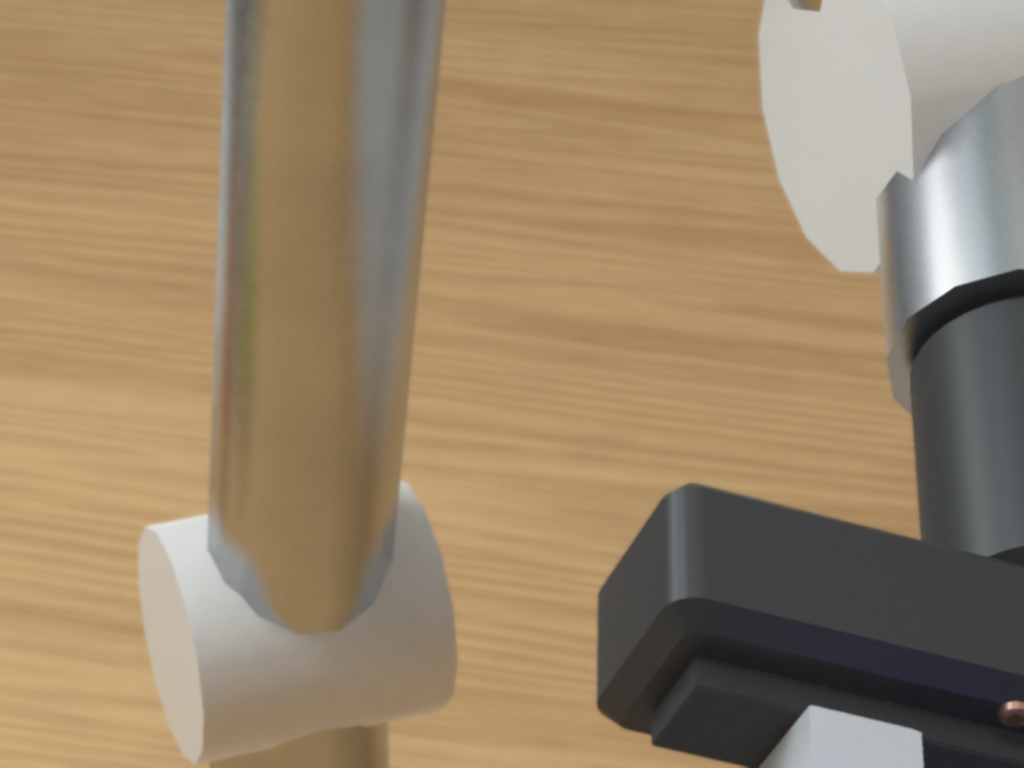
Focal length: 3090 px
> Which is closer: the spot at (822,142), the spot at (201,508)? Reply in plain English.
It looks like the spot at (822,142) is nearer.
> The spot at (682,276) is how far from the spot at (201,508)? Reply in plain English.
24 centimetres
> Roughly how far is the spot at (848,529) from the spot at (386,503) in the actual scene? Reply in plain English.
Roughly 32 centimetres.
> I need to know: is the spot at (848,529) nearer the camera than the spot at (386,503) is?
Yes.
